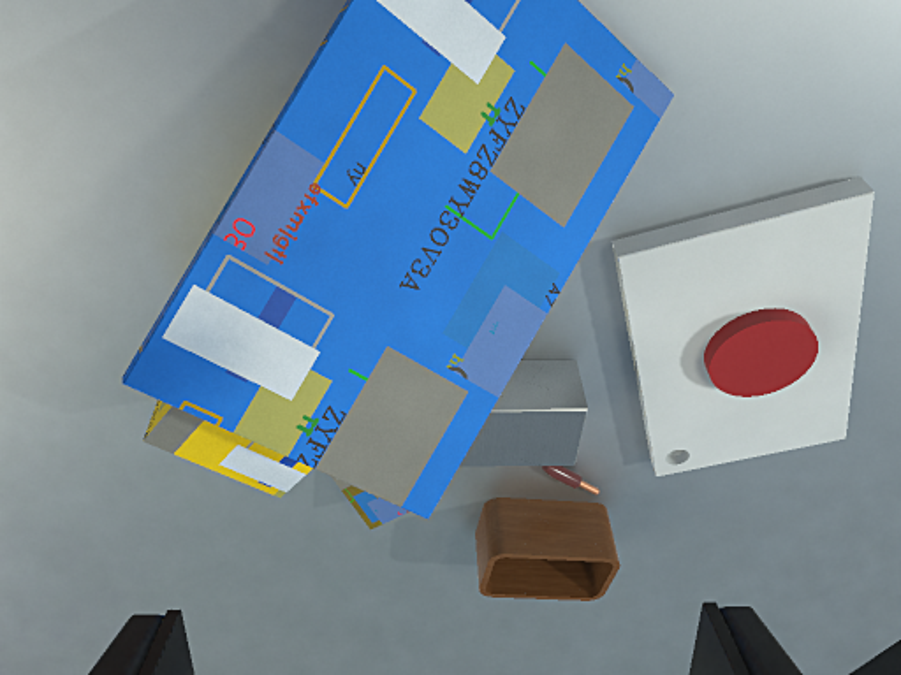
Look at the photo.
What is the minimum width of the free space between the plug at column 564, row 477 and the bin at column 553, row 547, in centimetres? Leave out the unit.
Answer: 1.5
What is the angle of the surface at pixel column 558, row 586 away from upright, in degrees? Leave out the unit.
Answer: 0
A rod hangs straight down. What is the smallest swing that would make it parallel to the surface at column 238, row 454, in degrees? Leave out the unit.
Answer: 90
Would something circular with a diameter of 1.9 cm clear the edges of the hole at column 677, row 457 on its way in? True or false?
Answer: False.
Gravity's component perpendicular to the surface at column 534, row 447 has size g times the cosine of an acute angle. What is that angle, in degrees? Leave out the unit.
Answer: 0
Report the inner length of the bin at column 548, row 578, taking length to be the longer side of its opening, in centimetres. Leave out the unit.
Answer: 7.2
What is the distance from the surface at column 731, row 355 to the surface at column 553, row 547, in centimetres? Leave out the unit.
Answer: 15.9
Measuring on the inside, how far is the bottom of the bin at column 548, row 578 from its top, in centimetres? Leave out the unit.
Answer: 3.5
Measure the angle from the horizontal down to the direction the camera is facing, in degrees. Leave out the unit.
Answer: 48
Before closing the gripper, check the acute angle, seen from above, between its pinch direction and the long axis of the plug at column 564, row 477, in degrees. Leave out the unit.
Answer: 39
